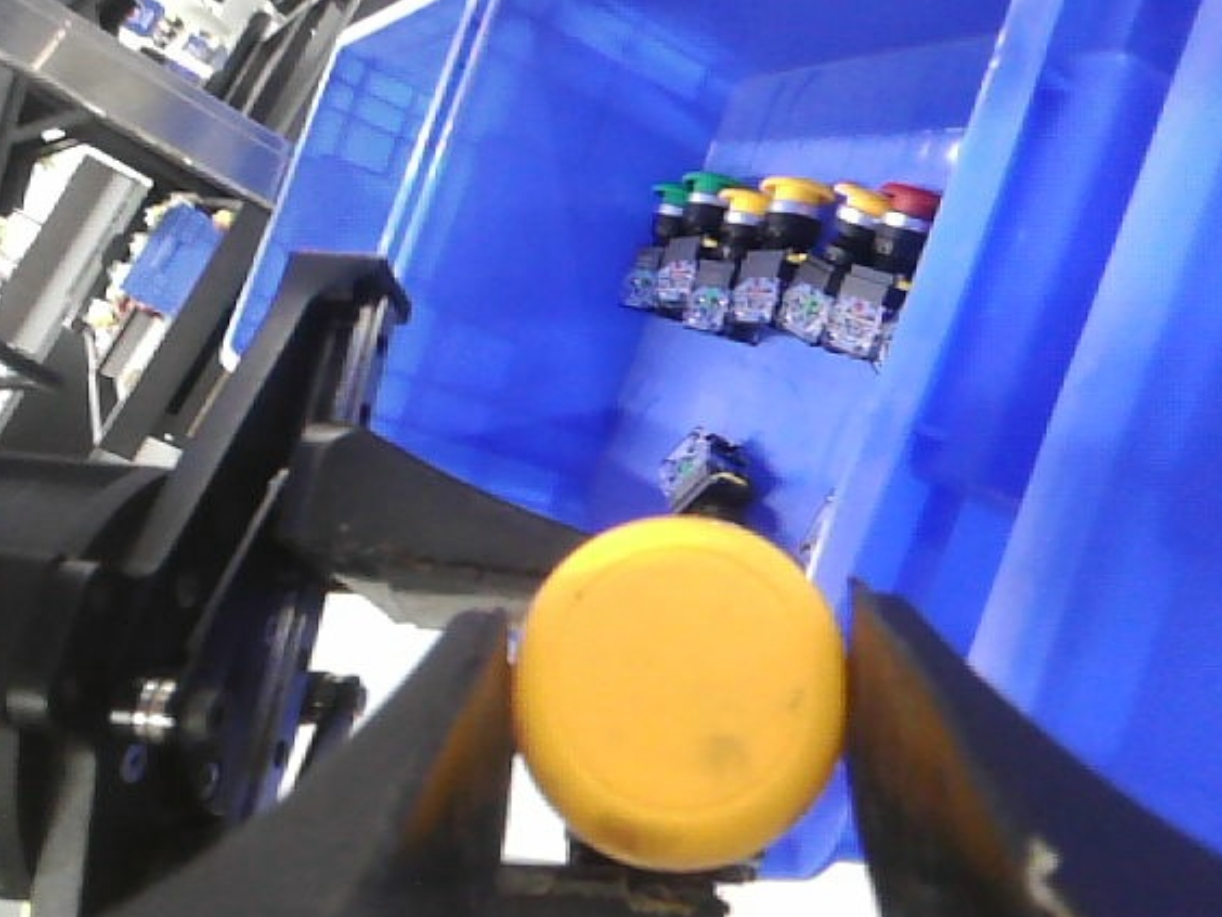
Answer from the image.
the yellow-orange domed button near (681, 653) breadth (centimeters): 3.3
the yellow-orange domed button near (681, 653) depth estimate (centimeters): 10.7
